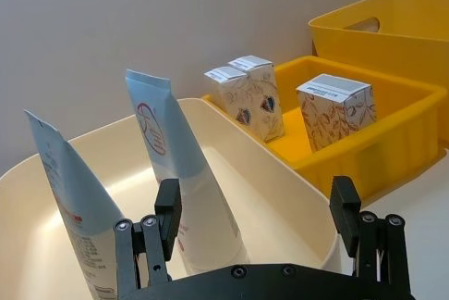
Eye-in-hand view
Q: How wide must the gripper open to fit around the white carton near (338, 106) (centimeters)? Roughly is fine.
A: It measures about 7 cm.
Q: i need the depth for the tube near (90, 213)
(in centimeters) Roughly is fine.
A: 20 cm.
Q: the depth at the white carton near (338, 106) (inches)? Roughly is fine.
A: 12 in from the camera.
